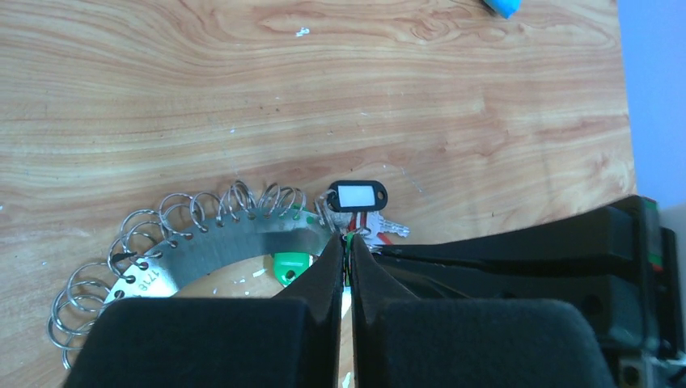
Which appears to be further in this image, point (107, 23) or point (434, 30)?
point (434, 30)

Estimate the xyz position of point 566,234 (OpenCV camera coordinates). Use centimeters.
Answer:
(9.0, 1.5, 14.4)

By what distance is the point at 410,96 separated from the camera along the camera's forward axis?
273 mm

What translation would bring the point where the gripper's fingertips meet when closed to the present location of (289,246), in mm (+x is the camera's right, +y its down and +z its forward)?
(-35, 11, 60)

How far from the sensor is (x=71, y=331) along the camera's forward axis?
0.513 feet

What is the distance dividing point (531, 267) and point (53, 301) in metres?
0.21

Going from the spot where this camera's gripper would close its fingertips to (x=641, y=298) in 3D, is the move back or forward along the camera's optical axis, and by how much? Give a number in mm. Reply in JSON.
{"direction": "back", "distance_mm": 27}

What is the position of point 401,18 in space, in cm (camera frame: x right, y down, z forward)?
(4.1, -13.9, 27.0)

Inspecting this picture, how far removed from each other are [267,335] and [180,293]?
174 millimetres

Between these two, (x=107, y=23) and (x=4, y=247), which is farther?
(x=107, y=23)

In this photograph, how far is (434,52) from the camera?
0.29 meters

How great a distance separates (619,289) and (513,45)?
0.31 m

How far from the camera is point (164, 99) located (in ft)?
0.59

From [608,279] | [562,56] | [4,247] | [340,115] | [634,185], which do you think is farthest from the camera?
[634,185]

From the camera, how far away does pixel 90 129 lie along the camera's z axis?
0.16m

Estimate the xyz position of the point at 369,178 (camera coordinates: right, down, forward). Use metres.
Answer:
(0.014, -0.014, 0.250)

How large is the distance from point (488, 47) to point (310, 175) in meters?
0.23

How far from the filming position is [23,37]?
5.92 inches

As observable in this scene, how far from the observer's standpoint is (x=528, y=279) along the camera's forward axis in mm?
147

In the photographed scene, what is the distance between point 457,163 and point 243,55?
19.2 cm

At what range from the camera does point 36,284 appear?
15.1cm

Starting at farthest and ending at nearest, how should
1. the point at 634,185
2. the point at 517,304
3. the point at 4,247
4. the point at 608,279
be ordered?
the point at 634,185 → the point at 4,247 → the point at 608,279 → the point at 517,304

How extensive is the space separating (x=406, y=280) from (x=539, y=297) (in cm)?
6.2

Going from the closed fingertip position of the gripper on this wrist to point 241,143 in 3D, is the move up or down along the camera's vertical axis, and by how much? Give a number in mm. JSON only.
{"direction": "up", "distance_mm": 50}

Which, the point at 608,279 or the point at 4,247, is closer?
the point at 608,279

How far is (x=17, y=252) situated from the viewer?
148 millimetres

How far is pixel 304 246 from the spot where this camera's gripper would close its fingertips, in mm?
70
